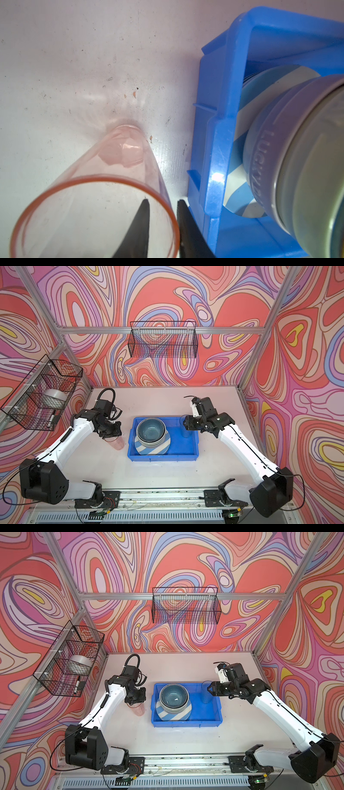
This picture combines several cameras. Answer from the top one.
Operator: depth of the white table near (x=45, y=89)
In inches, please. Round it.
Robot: About 6 inches from the camera.
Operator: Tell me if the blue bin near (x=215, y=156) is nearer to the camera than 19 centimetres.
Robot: Yes.
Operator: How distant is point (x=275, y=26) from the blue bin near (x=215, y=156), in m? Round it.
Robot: I get 0.10 metres.
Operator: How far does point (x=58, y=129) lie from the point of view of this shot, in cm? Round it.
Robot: 18 centimetres.
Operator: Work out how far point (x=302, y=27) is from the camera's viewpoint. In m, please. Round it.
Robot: 0.12 metres or so.
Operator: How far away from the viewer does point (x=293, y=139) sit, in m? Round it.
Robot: 0.12 metres.
